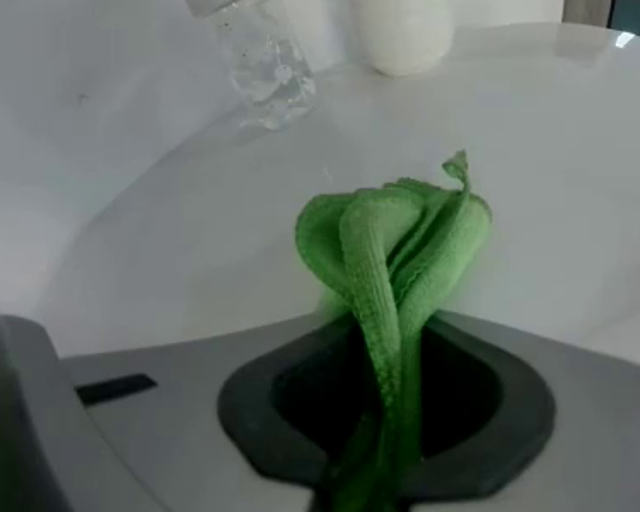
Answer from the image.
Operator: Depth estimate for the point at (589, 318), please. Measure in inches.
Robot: Roughly 3.1 inches
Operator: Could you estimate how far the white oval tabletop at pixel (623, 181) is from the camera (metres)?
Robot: Roughly 0.081 metres
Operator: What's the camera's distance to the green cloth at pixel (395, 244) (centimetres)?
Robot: Roughly 9.7 centimetres
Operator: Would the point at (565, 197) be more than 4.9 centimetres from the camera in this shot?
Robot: Yes
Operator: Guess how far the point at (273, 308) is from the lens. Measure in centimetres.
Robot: Roughly 15.7 centimetres
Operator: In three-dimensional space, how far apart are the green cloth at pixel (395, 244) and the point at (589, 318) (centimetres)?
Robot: Roughly 9.8 centimetres
